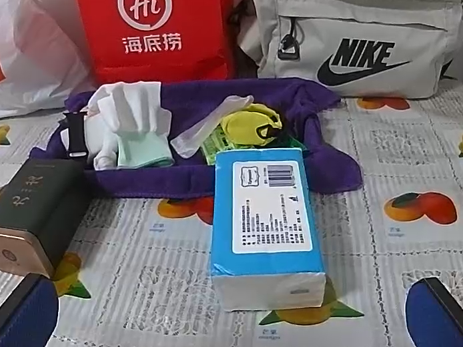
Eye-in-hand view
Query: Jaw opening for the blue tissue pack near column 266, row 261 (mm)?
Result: Maybe 85 mm.
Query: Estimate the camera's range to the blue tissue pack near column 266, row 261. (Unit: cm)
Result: Its depth is about 31.3 cm.
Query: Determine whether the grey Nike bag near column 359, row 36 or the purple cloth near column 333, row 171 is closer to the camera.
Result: The purple cloth, I think.
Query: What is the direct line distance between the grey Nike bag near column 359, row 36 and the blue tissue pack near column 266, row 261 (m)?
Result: Best guess: 0.392 m.
